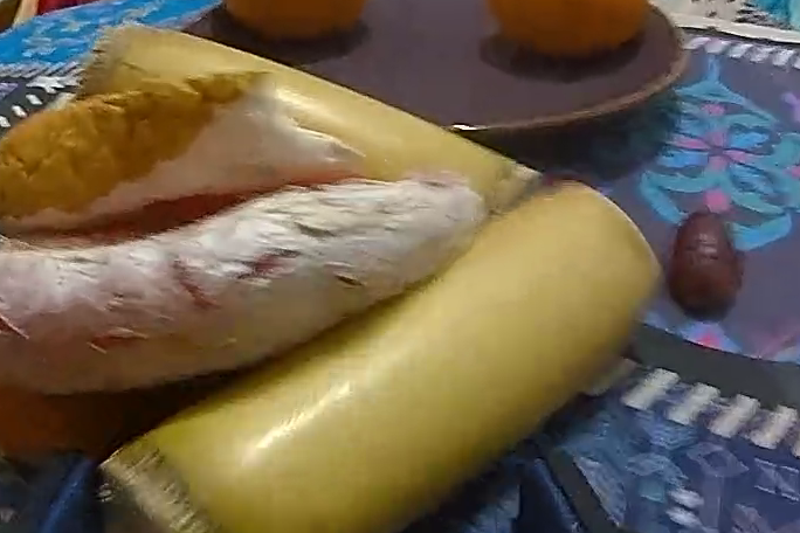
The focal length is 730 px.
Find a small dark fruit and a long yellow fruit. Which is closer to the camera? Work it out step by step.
Small dark fruit: pixel (702, 269), depth ≈ 15.5 cm
Long yellow fruit: pixel (285, 475), depth ≈ 9.9 cm
Compare the depths: 9.9 < 15.5
Closer to the camera: long yellow fruit
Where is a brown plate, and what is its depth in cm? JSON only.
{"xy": [429, 53], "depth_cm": 27.1}
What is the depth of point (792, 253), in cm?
16.7
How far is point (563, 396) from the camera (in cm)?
12.5
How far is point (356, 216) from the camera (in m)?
0.11
